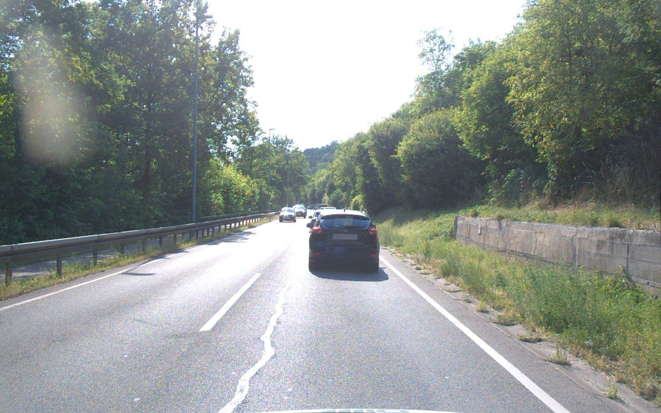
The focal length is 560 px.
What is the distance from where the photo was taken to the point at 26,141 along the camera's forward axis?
17412 millimetres

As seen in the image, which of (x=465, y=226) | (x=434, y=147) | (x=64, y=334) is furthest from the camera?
(x=434, y=147)

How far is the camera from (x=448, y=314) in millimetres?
8097

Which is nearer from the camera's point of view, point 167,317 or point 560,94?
point 167,317

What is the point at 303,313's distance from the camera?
8.09m

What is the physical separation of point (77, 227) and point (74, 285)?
11.2 meters

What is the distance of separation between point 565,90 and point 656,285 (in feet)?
26.3

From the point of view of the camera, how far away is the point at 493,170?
25.1 metres

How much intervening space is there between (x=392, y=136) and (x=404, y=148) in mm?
6072

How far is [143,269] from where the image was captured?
13865 mm

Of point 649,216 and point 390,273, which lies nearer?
point 649,216

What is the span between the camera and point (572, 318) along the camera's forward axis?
21.7 ft

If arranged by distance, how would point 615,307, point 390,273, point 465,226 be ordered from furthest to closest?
1. point 465,226
2. point 390,273
3. point 615,307

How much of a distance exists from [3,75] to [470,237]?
15.7m

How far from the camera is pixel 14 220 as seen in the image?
16268mm

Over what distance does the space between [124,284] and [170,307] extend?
10.0 feet

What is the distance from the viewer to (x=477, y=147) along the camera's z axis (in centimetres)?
2442

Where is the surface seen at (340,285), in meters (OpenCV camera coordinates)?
(0.09, 1.55, 10.96)

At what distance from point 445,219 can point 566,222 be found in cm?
1333

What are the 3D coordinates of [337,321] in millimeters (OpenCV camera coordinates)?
(27, 1528, 7543)

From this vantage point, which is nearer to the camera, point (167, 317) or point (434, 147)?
point (167, 317)

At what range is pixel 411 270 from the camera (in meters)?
14.1

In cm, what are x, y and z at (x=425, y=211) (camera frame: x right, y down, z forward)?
(548, 49, 3419)
